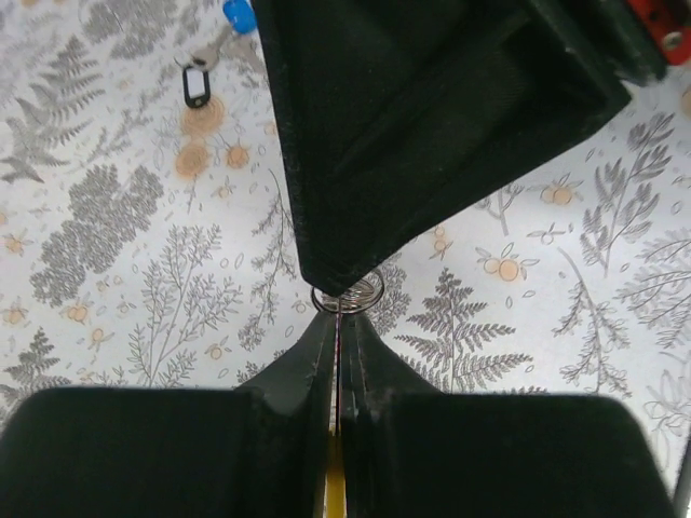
The spot at pixel (179, 290) has a depth from the camera of 11.6in.
The spot at pixel (261, 17) has a depth from the camera of 2.6in.
The distance from the camera to the spot at pixel (588, 164) is 10.2in.
The spot at pixel (148, 278) sits 12.0in from the camera.
The estimated depth of the spot at pixel (172, 97) from the camera is 13.8in.
Measured from the camera, the spot at pixel (99, 178) is 13.5in away.
The direct distance between the spot at pixel (261, 17) and the spot at pixel (588, 164) works out to 10.0in.
Seen from the camera, the spot at pixel (56, 171) lies at a depth of 14.0in.
